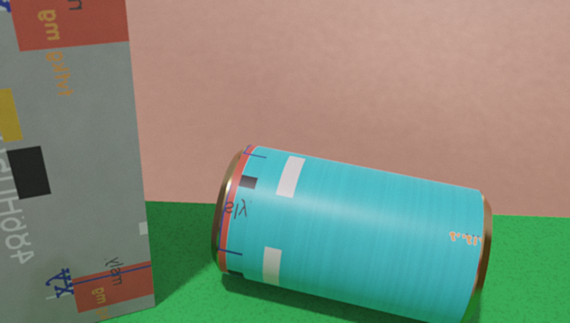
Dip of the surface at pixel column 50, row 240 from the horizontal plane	90°
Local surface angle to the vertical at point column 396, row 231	52°
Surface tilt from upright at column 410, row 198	82°
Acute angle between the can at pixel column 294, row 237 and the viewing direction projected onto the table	79°
